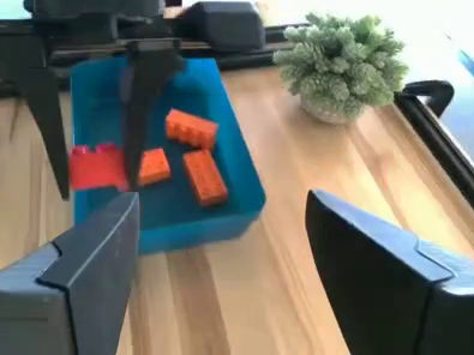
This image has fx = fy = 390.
- A point further along the ray from the red block near 95,167 past the fuzzy green plant lies on which side of the fuzzy green plant, left or right?
A) left
B) right
- B)
- From the camera's view, the small orange studded plastic brick near 208,182 is on which side of the fuzzy green plant: left or right?
A) left
B) right
- A)
- Relative to the gripper in the camera image, which side does the red block near 95,167 leave unoccupied, left or right?
A) left
B) right
- B)
- Suppose someone insists the red block near 95,167 is not farther from the camera than the fuzzy green plant. Are they right or wrong?
A) right
B) wrong
- A)
